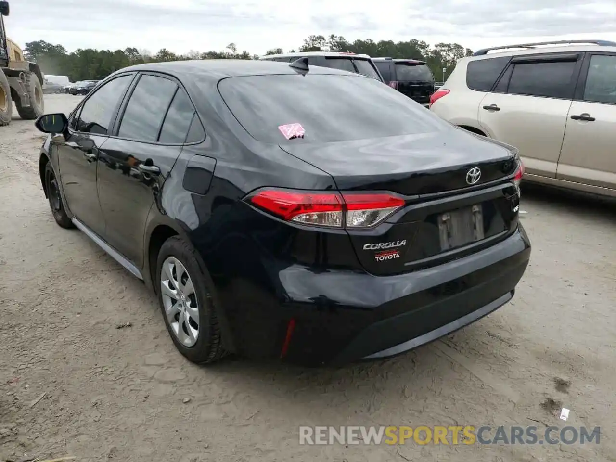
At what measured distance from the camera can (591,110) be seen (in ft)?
17.3

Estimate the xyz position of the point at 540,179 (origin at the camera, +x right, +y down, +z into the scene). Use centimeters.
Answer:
(267, -60, 584)

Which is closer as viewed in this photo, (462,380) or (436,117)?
(462,380)

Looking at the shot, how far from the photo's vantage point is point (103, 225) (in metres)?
3.69

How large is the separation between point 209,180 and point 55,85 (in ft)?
166

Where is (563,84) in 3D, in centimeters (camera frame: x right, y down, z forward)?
(283, -162, 561)

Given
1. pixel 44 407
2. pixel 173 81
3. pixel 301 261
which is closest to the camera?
pixel 301 261

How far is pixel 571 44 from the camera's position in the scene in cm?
568

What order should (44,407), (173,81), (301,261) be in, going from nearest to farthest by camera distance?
(301,261)
(44,407)
(173,81)

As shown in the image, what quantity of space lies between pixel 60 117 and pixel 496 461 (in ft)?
13.3

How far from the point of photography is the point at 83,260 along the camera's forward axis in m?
4.31

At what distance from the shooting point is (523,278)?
400 centimetres

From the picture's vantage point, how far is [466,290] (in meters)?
2.40

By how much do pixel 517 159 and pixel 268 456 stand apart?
196 centimetres

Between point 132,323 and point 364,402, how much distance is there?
1645mm

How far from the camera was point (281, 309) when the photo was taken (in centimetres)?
215

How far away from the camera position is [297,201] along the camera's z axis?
6.85ft

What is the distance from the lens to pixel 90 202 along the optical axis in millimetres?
3887

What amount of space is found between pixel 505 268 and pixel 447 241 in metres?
0.47

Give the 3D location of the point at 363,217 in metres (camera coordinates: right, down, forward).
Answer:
(0.23, -0.05, 2.09)

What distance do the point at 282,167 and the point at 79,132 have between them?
2.58 metres

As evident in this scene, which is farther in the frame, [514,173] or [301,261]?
[514,173]

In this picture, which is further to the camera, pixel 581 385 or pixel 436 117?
pixel 436 117
